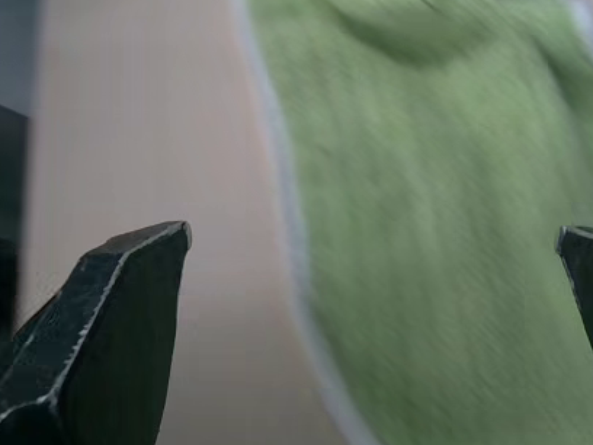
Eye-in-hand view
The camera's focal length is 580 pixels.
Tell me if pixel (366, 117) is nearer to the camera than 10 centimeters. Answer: No.
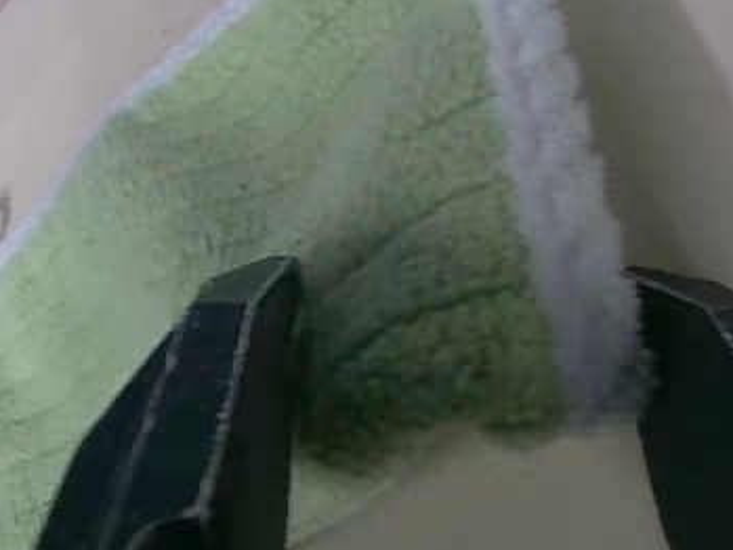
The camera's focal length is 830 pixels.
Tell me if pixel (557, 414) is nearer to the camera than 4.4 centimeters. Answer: No.
